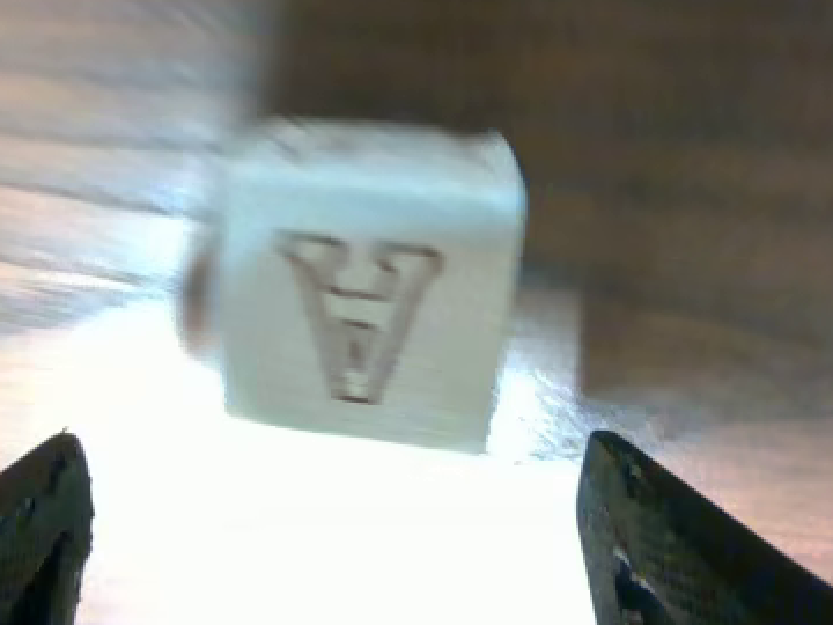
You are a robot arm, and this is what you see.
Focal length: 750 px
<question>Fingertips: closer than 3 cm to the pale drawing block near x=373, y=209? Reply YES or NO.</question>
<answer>NO.</answer>
